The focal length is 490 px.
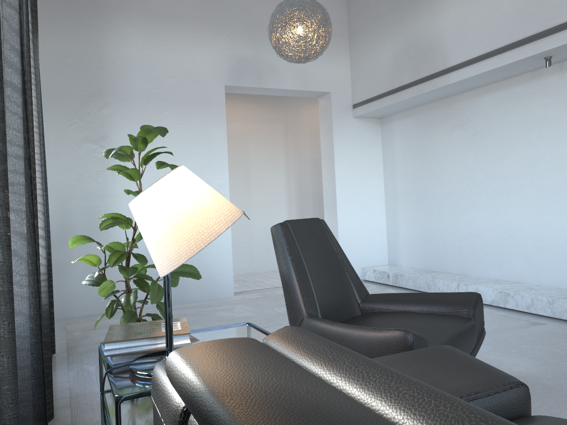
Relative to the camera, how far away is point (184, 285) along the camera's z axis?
479cm

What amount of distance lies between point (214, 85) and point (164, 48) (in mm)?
591

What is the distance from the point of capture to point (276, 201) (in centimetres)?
698

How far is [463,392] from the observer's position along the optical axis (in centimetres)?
120

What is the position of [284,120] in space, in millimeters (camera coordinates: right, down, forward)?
(20, -1042, 7104)

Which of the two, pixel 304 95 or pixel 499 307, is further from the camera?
pixel 304 95

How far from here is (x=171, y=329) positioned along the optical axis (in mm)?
1498

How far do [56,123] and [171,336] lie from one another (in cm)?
351

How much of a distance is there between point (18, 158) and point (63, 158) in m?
3.68

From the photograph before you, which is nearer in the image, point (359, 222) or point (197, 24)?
point (197, 24)

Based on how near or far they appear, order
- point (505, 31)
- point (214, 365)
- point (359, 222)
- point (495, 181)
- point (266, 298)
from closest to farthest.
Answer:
point (214, 365) → point (505, 31) → point (495, 181) → point (266, 298) → point (359, 222)

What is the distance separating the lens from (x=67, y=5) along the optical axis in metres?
4.47

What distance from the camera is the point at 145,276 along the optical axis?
2.42 m

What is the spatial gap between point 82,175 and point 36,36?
1.78 meters

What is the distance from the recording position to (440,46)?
14.3 ft

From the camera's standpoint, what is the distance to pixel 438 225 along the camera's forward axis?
501cm

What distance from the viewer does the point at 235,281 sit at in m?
6.07

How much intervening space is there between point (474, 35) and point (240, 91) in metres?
2.44

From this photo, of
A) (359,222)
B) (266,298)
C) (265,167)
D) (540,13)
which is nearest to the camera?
(540,13)

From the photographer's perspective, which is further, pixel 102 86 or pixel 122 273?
pixel 102 86

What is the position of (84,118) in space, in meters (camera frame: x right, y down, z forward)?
(-1.81, -0.68, 4.49)

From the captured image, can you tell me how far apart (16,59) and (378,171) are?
200 inches

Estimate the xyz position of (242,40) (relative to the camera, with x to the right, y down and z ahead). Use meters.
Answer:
(-0.43, -1.60, 5.17)
